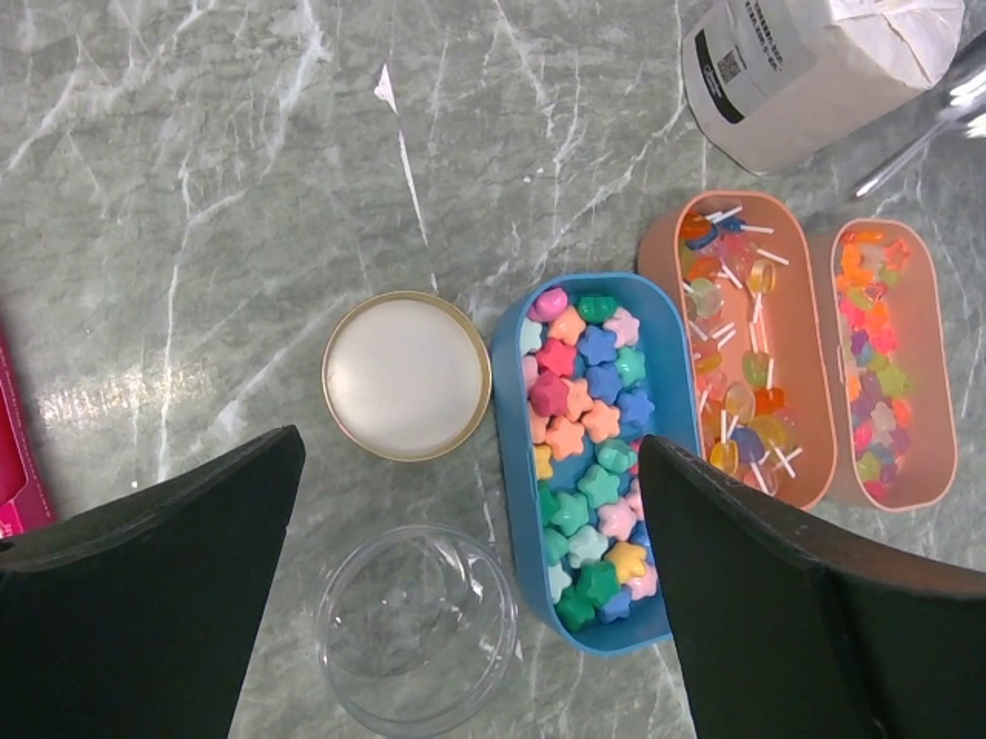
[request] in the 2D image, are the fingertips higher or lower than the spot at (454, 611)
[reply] Higher
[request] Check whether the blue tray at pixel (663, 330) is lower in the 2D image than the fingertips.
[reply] No
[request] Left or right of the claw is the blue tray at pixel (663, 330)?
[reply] Right
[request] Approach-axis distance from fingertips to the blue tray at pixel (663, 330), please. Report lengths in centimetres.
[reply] 15.0 cm
